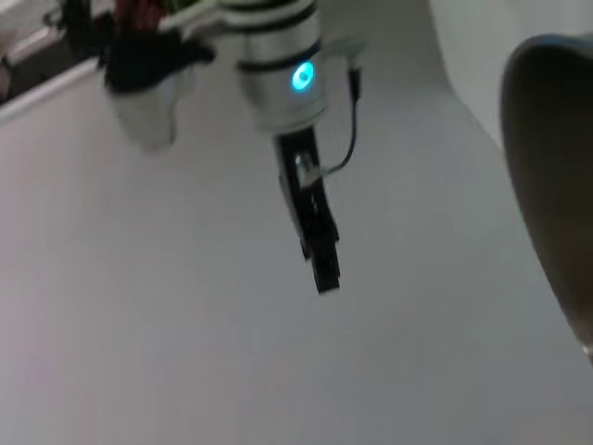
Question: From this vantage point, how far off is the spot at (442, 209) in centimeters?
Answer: 58.6 centimetres

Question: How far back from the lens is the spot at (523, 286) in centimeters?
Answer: 51.7 centimetres

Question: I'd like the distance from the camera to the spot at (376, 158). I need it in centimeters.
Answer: 64.4 centimetres

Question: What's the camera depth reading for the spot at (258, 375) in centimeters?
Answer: 52.1 centimetres

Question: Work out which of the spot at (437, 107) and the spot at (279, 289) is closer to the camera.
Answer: The spot at (279, 289)

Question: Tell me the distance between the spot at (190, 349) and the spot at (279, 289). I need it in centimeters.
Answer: 10.4 centimetres

